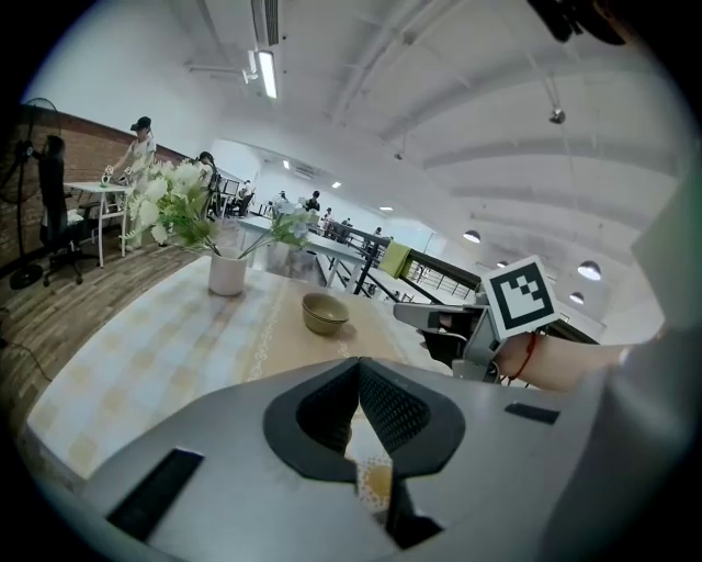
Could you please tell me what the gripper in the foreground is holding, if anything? Nothing
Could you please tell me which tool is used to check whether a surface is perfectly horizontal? A spirit level
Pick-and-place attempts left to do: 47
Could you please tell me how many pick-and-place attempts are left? 47 attempts
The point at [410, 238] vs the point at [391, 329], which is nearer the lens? The point at [391, 329] is closer to the camera.
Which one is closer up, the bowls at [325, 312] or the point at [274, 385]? The point at [274, 385] is nearer.
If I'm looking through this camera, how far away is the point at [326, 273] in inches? Roughly 112.7 inches.
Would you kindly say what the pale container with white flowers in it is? A vase
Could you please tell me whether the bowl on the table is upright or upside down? Upright
